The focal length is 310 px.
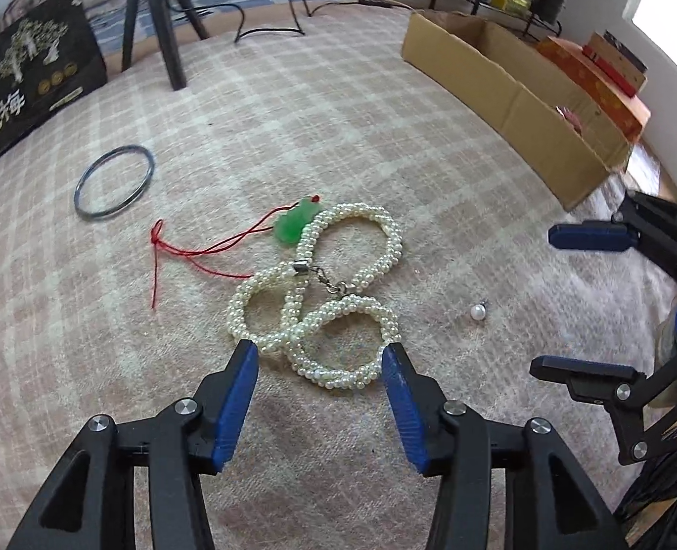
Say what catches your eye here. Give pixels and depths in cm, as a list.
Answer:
- nubby pink-and-cream plaid woven blanket (367, 132): 20.9 cm

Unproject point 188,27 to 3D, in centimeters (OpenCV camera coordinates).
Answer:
(-21.3, -36.7, 29.7)

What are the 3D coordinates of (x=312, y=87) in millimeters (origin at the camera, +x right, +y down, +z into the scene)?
(-21, -164, 232)

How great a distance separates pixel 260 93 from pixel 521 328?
0.868 feet

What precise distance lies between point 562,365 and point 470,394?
0.053 meters

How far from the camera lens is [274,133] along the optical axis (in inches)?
7.85

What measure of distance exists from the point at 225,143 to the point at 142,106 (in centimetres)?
12.0

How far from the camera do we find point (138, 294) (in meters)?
0.139

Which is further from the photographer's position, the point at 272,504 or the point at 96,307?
the point at 96,307

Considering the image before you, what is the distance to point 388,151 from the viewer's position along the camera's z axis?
202mm

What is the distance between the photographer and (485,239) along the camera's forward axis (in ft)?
0.598

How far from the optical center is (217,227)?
0.161 meters

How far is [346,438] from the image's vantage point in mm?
124

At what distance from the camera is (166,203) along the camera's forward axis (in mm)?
165

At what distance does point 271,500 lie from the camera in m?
0.108

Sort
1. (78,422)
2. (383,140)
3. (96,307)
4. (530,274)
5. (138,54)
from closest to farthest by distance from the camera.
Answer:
(78,422) < (96,307) < (530,274) < (383,140) < (138,54)

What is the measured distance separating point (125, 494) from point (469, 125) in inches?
12.62

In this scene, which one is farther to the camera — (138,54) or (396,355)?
(138,54)
